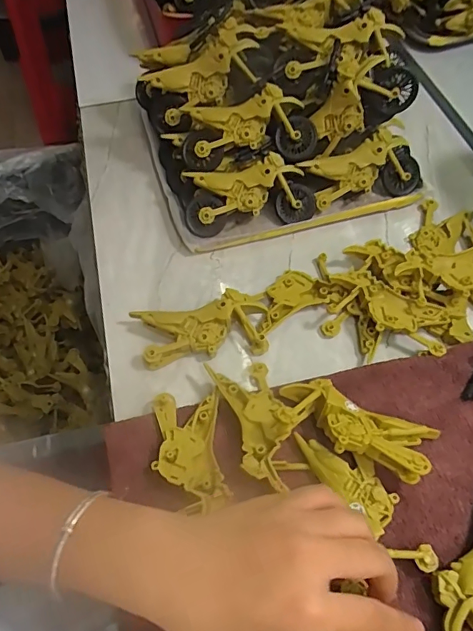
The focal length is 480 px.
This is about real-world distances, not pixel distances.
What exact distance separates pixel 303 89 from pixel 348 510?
35.1 cm

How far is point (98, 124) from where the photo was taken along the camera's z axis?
1.713 feet

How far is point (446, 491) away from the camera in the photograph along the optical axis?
311 mm

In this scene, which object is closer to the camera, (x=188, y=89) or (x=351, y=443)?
(x=351, y=443)

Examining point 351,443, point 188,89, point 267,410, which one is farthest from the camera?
point 188,89

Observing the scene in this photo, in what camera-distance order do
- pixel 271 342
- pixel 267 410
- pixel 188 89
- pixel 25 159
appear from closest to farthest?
pixel 267 410 < pixel 271 342 < pixel 188 89 < pixel 25 159

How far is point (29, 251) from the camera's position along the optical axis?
0.755 meters

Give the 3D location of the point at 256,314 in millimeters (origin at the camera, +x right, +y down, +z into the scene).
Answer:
(16, -1, 389)

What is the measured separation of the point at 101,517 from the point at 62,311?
530mm

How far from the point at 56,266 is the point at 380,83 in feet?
1.695

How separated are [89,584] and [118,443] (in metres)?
0.111

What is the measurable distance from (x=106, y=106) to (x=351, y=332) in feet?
1.254

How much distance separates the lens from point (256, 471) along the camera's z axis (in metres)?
0.305

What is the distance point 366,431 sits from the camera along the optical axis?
0.309 metres

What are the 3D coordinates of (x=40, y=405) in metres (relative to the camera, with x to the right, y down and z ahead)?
(-0.263, 0.120, 0.628)

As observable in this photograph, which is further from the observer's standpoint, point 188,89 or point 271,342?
point 188,89

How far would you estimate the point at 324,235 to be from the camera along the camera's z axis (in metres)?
0.444

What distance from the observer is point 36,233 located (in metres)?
0.724

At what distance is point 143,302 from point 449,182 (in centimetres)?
32.1

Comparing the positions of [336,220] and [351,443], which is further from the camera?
[336,220]

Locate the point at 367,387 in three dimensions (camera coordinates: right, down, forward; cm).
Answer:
(9.6, 5.4, 35.2)

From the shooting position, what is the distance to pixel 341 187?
44.0 cm

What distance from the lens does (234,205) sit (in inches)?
16.79
